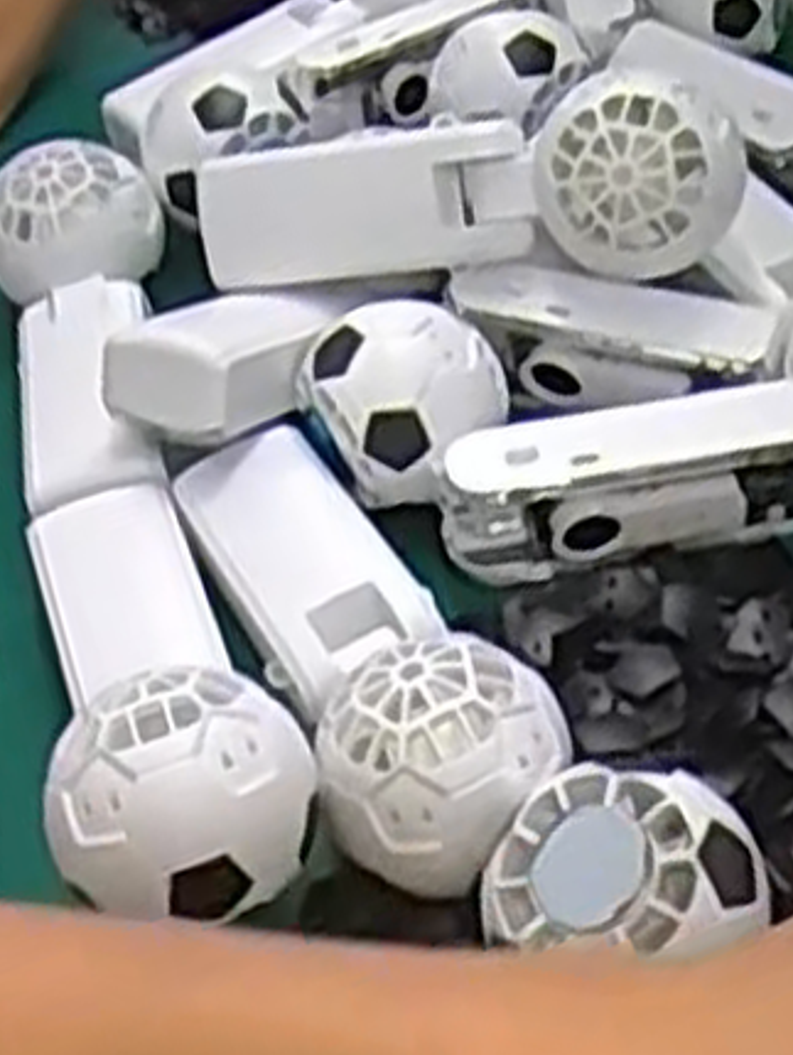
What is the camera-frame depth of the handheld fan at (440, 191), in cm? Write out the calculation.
Opposite edges: (199, 184), (747, 173)
Actual span across the view ≈ 17.1 cm
Span in pixels = √((747 - 199)² + (184 - 173)²) = 548 px
Focal length ≈ 1820 px
Depth = focal length × actual span / span in pixels = 1820 × 17.1 / 548 = 56.8 cm
